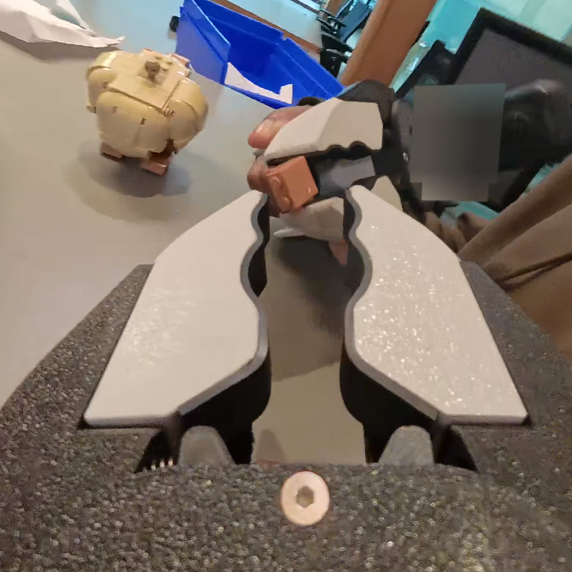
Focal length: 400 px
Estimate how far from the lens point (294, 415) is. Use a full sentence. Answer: The distance from the camera to point (294, 415) is 21.3 centimeters.
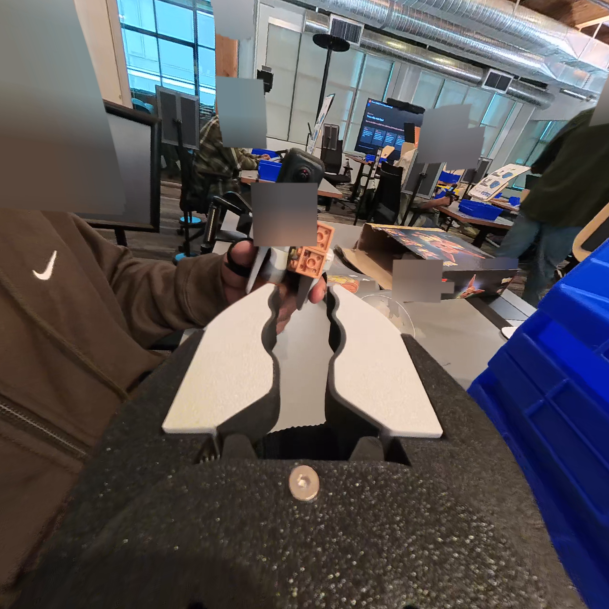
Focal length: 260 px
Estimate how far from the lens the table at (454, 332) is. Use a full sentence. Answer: The distance from the camera to the table at (454, 332) is 46.2 centimeters.
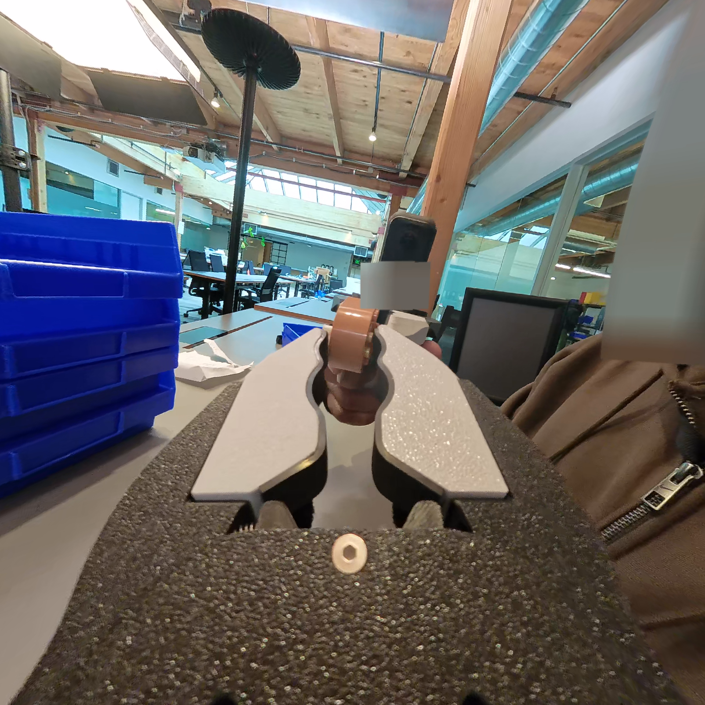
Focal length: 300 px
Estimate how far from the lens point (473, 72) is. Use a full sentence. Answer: The distance from the camera to point (473, 72) is 144.1 centimeters.
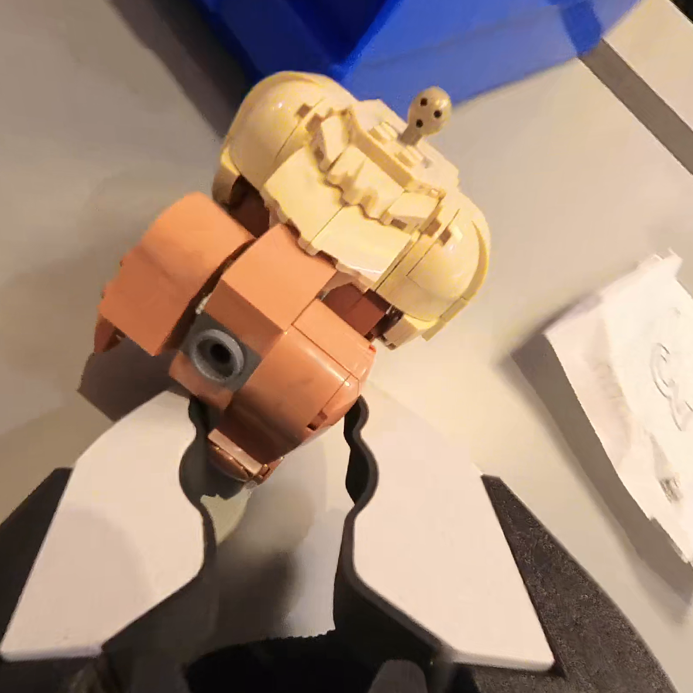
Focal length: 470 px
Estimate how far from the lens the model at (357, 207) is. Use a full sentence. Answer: The distance from the camera to the model at (357, 207) is 11.1 centimeters.
